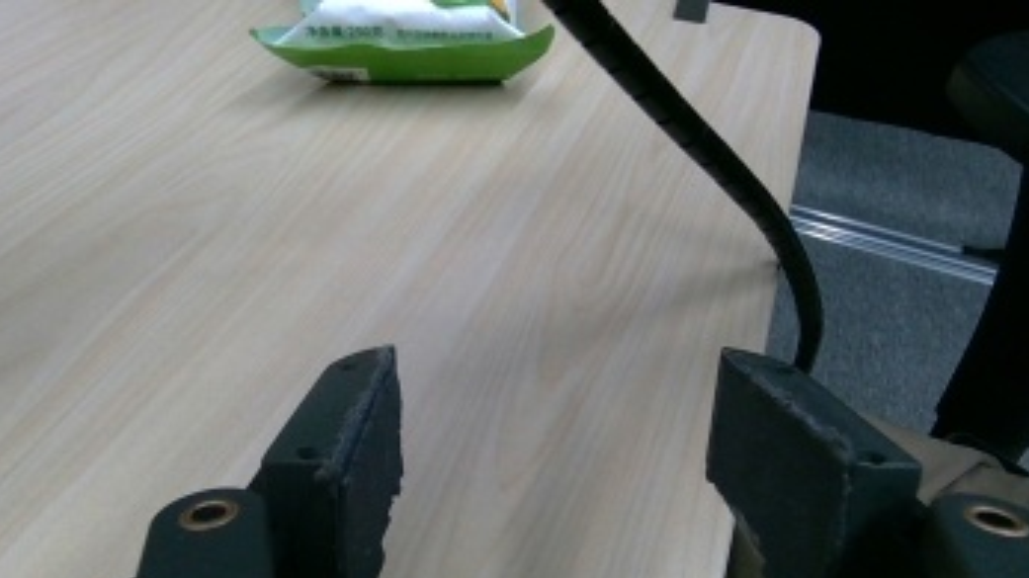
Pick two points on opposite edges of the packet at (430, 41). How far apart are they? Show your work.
True span ~ 14.3 cm
Edges: (262, 41), (550, 41)
Apparent span = 550 - 262 = 288 px
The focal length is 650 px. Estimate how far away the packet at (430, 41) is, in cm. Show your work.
Depth = focal length * true span / apparent span = 650 * 14.3 / 288 = 32.3 cm
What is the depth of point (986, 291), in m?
1.236
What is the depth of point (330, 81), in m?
0.350
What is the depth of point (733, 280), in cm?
26.2
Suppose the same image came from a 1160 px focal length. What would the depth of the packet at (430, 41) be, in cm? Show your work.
Depth = focal length * true span / apparent span = 1160 * 14.3 / 288 = 57.6 cm
